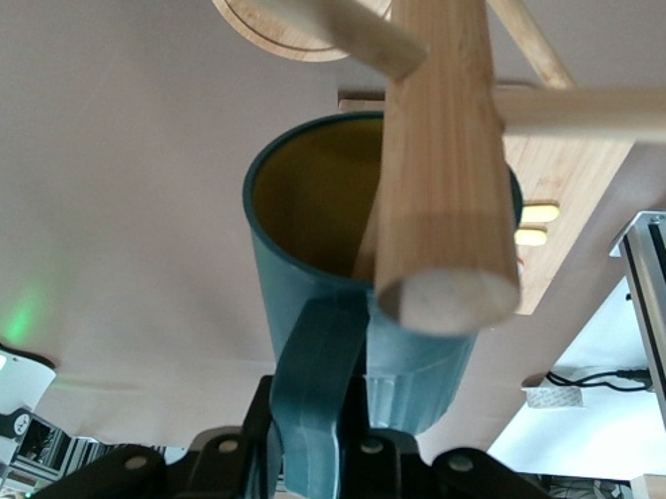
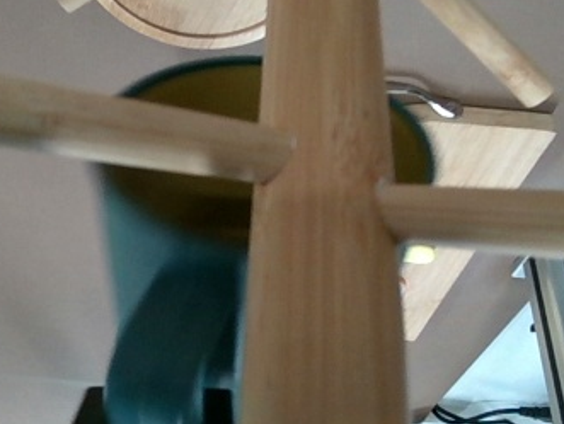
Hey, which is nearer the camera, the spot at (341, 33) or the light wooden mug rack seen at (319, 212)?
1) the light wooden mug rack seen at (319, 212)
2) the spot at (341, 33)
1
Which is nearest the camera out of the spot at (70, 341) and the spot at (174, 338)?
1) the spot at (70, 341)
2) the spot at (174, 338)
2
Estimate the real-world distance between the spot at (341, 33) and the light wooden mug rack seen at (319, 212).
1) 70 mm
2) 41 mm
2
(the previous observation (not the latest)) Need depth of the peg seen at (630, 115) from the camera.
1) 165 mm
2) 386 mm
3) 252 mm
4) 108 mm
4
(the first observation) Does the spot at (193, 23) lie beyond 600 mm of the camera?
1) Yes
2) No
2
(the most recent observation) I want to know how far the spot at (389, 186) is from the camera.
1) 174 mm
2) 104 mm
2
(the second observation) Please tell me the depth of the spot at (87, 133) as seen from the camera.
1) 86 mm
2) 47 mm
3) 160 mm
1
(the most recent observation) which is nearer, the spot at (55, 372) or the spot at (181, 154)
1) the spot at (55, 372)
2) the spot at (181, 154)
2
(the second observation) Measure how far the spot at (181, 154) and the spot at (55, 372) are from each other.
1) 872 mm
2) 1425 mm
1
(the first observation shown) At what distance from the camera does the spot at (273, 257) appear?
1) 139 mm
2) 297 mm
1
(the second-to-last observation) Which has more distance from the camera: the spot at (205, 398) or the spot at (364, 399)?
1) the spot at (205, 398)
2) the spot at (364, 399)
1
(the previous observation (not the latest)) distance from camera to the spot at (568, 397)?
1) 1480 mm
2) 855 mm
2
